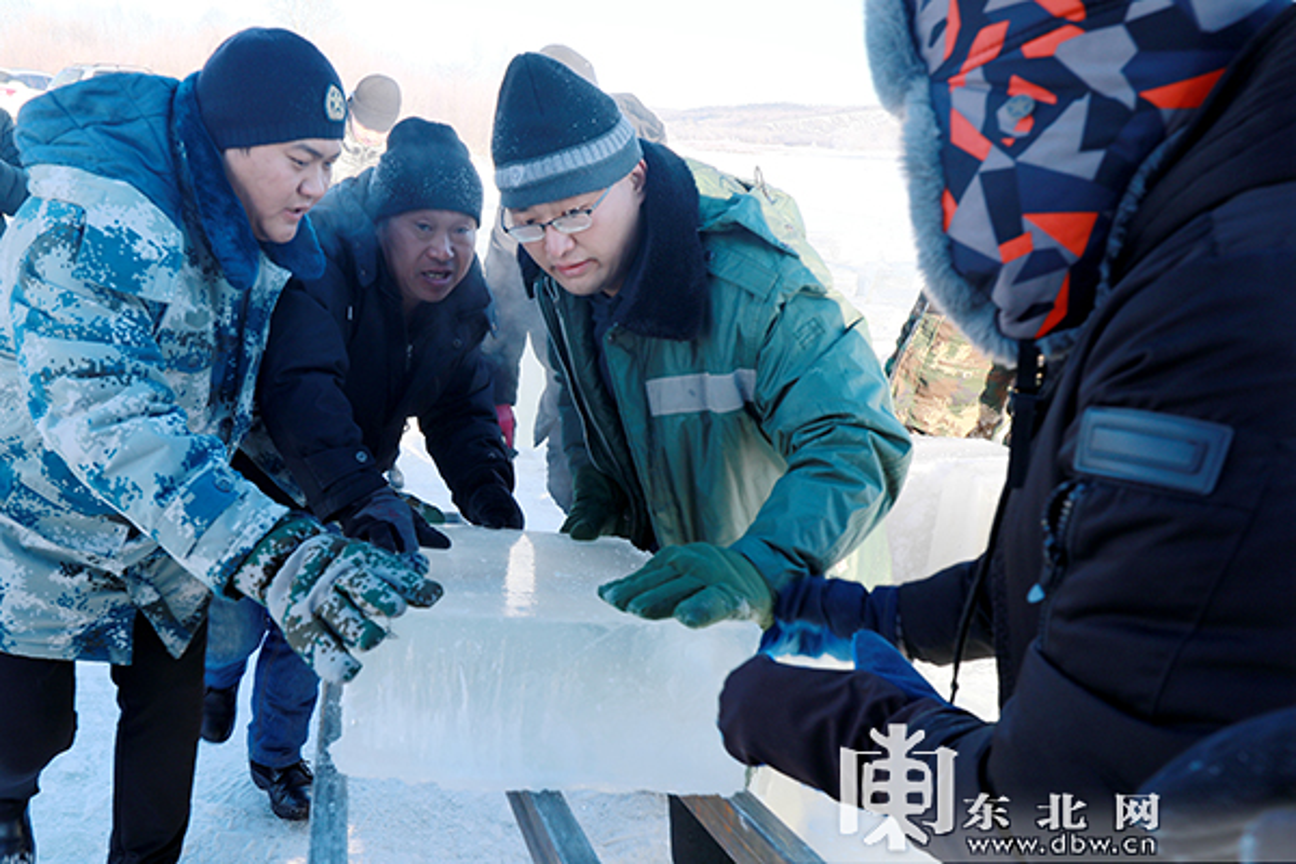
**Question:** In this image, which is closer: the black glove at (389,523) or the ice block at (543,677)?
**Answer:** The ice block.

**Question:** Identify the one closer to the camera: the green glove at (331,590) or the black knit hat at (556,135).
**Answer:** The green glove.

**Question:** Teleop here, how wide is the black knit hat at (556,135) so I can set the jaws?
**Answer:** 0.20 m.

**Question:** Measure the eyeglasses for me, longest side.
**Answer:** 0.14 m.

